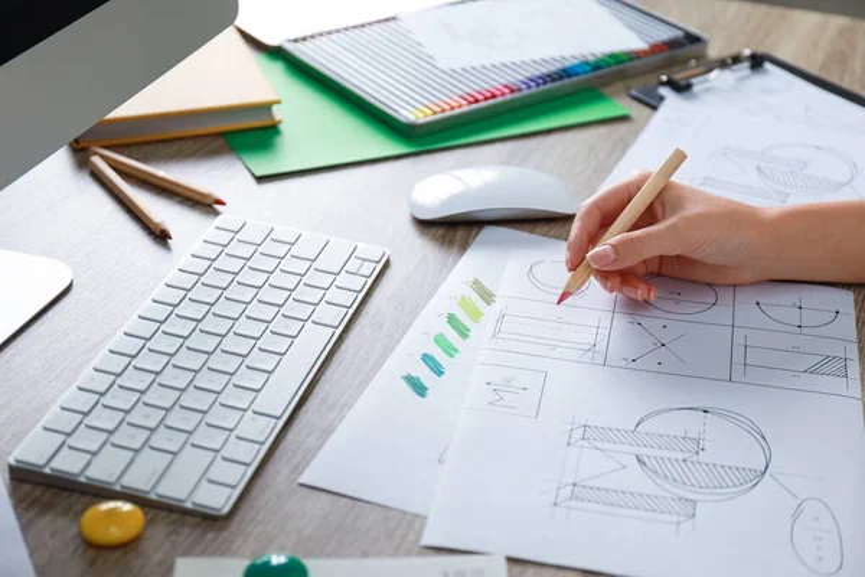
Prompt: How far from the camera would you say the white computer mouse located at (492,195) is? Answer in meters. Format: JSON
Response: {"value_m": 1.083}

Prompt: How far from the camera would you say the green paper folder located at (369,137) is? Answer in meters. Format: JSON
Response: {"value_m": 1.178}

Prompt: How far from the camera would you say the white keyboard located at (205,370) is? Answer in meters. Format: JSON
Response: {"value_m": 0.938}

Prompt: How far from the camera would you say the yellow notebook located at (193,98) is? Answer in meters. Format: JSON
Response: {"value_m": 1.167}

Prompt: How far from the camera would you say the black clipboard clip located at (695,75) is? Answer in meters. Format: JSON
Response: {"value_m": 1.265}

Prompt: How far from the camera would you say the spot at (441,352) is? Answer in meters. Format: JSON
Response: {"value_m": 0.977}

